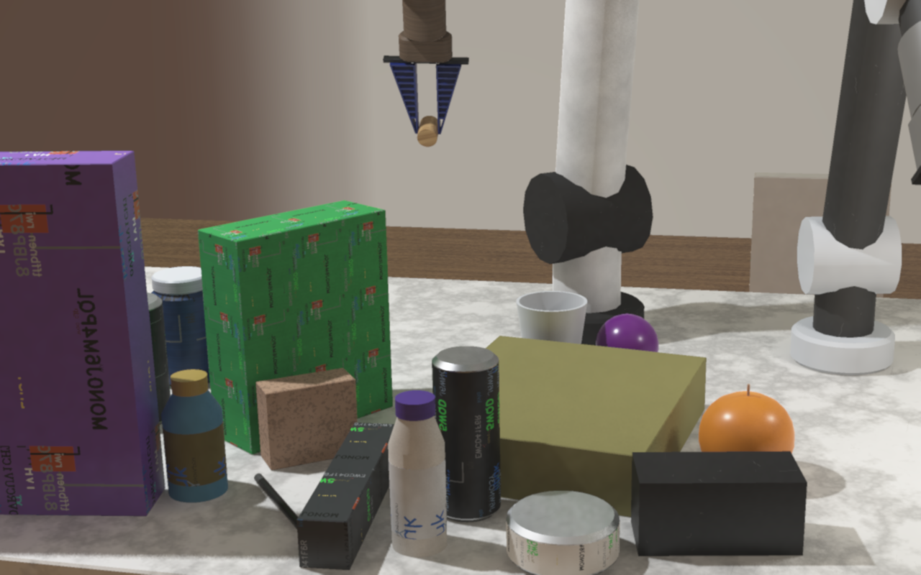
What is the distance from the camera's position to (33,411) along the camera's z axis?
3.369 ft

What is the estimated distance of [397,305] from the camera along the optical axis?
1.60 meters

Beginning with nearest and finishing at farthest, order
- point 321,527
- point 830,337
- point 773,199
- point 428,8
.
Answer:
point 321,527 < point 830,337 < point 428,8 < point 773,199

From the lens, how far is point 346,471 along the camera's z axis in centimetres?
102.7

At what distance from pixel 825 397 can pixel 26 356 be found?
0.75 m

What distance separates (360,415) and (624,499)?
31.8 centimetres

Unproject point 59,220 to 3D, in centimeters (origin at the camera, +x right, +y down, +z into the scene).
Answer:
(-30.7, -5.2, 98.0)

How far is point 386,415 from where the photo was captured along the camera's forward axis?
1.25m

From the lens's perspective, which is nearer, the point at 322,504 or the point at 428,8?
the point at 322,504

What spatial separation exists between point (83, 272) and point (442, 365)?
287 millimetres

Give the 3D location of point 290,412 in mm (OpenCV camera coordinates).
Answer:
(-149, 109, 1122)

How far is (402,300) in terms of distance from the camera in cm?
161.9

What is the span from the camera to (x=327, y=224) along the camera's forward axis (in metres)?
1.17

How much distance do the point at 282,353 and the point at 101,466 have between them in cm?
20.0

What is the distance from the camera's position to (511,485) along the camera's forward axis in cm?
106.0

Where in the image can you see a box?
(589, 415)

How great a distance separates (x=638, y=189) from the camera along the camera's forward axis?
1.42 metres
